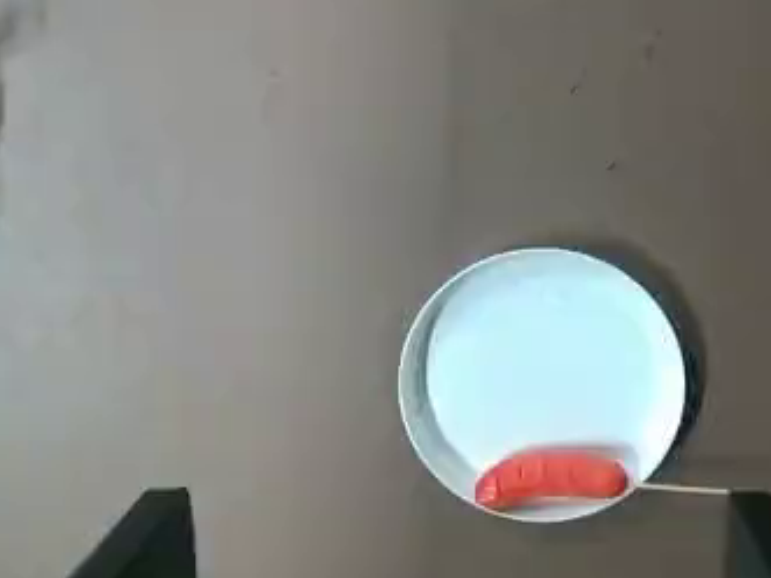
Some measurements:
State the distance between the gripper fingertips and the flat white plate at pixel (546, 346). 43.6 cm
